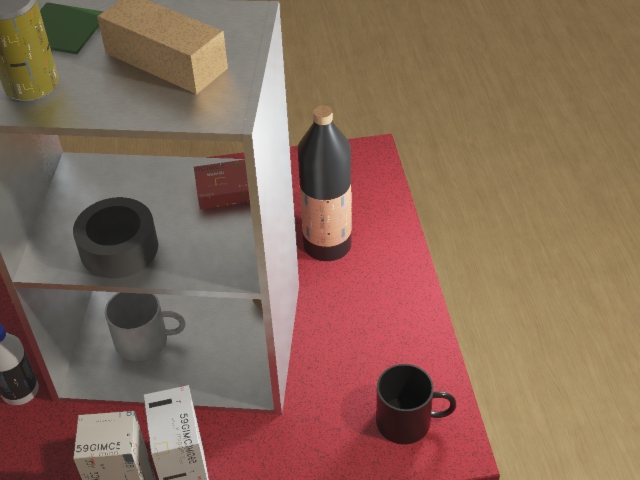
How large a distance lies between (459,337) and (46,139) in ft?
4.475

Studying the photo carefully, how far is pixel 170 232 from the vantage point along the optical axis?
141.5 cm

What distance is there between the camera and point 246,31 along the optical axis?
4.124 feet

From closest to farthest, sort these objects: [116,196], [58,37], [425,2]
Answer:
[58,37], [116,196], [425,2]

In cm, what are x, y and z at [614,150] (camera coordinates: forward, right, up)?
(298.0, 89.0, 27.1)

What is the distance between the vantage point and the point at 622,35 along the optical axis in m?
3.369

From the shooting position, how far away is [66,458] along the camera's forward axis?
1509mm

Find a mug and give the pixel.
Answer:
(407, 394)

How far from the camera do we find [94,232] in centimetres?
139.5

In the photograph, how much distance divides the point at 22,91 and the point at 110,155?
375 millimetres

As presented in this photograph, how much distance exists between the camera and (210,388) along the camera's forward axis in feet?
5.163

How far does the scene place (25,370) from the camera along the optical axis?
154.0 centimetres

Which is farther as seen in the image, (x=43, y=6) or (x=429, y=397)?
(x=429, y=397)

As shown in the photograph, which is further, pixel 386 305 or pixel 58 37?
pixel 386 305

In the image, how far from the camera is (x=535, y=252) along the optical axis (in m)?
2.712

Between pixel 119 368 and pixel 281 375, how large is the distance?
0.281 m

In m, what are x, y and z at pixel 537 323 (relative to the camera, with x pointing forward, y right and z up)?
(2.546, 0.562, -0.216)

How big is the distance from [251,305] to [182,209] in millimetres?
299
